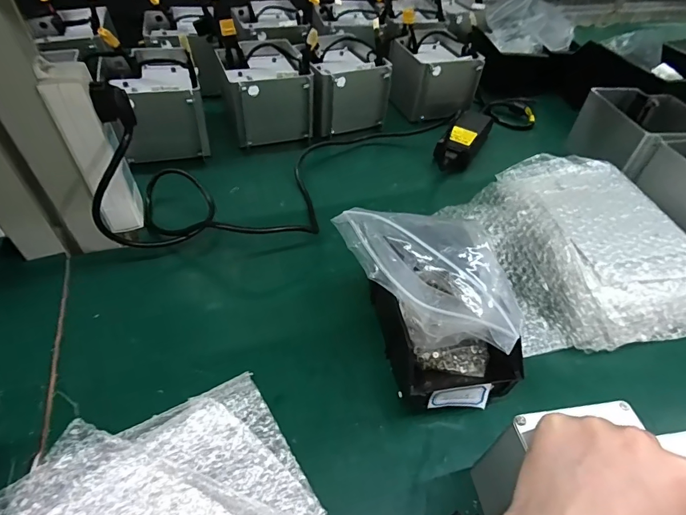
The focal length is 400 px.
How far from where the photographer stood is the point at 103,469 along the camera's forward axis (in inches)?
11.61

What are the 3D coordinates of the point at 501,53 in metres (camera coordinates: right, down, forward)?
(0.313, -0.402, 0.790)

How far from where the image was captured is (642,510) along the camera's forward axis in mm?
189

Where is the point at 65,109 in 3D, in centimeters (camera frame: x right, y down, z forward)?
(-24.4, -13.0, 35.1)

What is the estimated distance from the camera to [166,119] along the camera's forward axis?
55.0 cm

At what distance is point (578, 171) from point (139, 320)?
0.56 m

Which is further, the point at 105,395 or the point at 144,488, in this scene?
the point at 105,395

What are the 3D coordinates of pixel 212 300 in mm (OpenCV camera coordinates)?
(-146, 48, 446)

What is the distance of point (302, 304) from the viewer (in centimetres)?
44.5

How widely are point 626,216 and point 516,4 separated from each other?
61.5cm

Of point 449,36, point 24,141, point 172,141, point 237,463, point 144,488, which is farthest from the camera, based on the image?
point 449,36

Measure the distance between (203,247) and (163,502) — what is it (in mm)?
285

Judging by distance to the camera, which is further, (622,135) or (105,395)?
(622,135)

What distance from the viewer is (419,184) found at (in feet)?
2.05

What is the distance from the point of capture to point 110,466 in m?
0.30

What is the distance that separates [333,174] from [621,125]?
437 mm

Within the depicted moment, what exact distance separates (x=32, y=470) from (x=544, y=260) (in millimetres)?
502

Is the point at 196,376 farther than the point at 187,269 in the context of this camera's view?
No

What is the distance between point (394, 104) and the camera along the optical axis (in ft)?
2.51

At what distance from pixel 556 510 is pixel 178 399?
0.987 feet

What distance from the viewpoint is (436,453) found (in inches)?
13.44

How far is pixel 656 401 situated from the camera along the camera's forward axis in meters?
0.39

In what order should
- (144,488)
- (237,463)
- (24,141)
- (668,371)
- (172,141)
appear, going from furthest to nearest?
(172,141) → (668,371) → (24,141) → (237,463) → (144,488)
